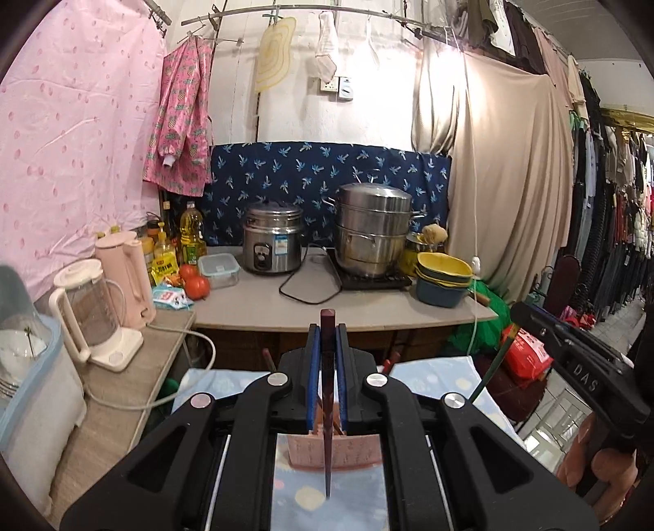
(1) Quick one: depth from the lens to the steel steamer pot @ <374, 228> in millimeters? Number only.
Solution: 840
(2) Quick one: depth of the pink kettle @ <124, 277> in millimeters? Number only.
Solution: 472
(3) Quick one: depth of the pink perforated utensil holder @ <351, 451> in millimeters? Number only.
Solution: 306
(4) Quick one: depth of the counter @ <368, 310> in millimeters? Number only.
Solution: 803
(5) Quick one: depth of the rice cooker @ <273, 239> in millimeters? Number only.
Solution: 900
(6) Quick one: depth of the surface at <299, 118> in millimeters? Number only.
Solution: 1089
